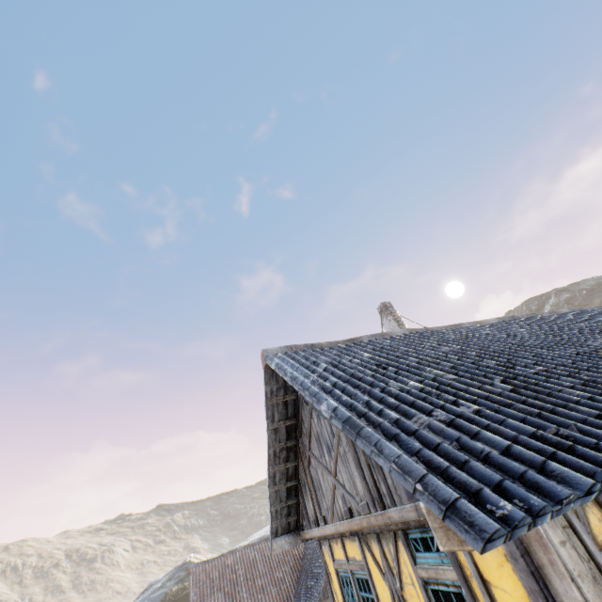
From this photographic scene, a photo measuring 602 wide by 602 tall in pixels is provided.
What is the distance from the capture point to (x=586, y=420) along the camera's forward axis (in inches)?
97.1

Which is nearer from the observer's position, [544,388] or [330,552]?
[544,388]

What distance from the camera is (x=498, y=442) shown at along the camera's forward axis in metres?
2.21

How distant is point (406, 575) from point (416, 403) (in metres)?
2.34

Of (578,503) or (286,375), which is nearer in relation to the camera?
(578,503)

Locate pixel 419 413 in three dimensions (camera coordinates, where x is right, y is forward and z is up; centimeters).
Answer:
(114, 288, -108)

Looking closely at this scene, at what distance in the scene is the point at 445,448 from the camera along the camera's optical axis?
2205mm

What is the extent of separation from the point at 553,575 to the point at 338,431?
2.64 meters

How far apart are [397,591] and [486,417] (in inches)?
112

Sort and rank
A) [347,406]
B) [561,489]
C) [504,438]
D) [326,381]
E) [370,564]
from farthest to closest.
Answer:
[370,564], [326,381], [347,406], [504,438], [561,489]

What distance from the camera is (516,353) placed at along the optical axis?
463cm

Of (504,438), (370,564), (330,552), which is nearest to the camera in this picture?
(504,438)

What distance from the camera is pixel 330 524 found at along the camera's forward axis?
491 centimetres

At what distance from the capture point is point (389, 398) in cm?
316

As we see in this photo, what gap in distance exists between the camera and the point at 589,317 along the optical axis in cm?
778

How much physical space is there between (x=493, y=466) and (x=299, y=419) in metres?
4.44

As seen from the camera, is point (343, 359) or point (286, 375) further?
point (343, 359)

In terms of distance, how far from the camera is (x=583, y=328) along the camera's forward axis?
20.2ft

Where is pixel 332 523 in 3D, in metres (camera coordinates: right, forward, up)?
(0.52, 4.94, -3.65)

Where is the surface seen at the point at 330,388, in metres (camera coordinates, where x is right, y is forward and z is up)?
(0.35, 3.59, -1.04)

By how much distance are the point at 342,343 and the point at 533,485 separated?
453 centimetres

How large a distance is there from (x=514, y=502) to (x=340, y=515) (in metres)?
3.69

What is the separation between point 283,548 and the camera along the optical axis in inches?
256
